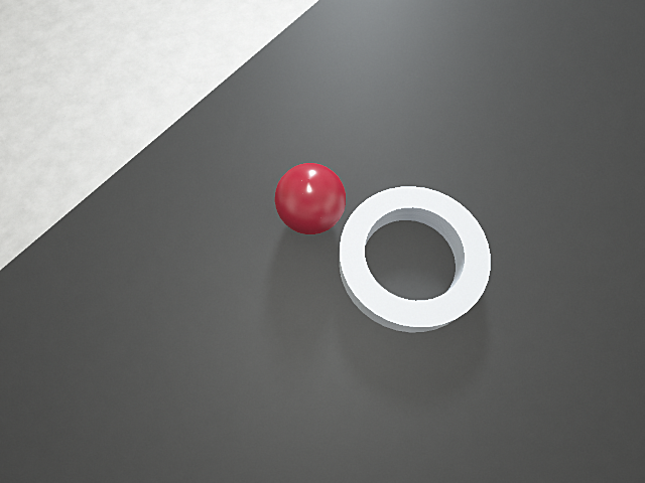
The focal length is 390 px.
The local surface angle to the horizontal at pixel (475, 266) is 0°.
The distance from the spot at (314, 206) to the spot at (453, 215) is 111 millimetres.
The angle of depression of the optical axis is 68°.
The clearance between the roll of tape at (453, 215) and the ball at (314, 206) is 6 millimetres.
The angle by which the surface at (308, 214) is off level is 53°.
